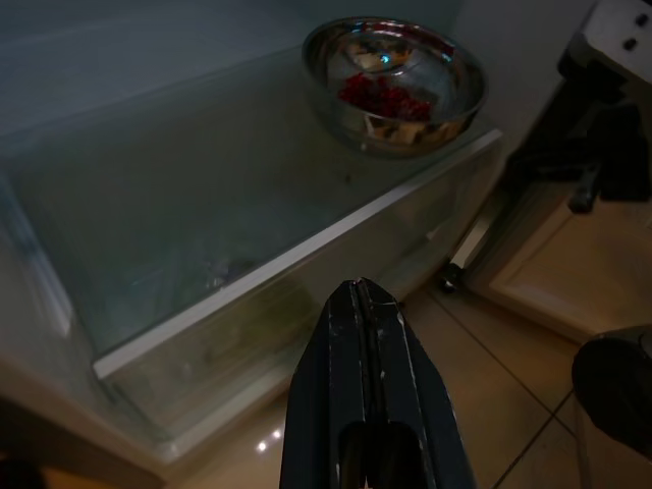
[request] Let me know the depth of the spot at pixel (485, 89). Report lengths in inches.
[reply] The camera is 14.6 in from the spot at pixel (485, 89).
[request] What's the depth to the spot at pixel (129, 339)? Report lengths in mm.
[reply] Depth: 285 mm.
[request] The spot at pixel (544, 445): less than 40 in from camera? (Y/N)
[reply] Y.
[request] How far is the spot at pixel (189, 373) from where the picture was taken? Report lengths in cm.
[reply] It's roughly 36.3 cm from the lens.
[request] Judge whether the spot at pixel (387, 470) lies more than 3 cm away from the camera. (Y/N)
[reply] Y.
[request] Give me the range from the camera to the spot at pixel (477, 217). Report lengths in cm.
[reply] Approximately 62.0 cm.
